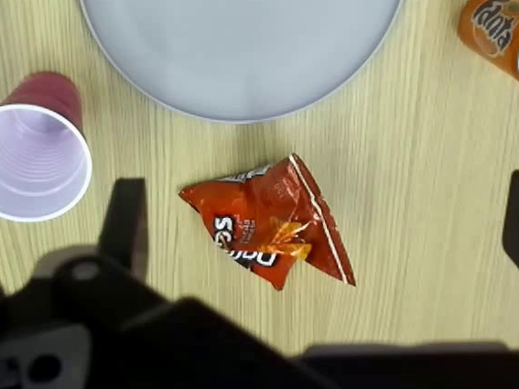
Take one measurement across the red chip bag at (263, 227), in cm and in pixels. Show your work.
Physical size ≈ 11.1 cm
Endpoints: (248, 173), (282, 289)
Apparent size = √((282 - 248)² + (289 - 173)²) = 121 px
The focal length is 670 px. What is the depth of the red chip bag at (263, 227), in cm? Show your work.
Distance from the camera = focal length · physical size / apparent size = 670 · 11.1 / 121 = 61.5 cm
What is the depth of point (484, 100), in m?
0.599
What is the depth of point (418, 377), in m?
0.092
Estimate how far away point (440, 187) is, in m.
0.633
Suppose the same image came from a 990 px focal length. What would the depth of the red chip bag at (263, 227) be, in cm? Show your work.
Distance from the camera = focal length · physical size / apparent size = 990 · 11.1 / 121 = 90.8 cm
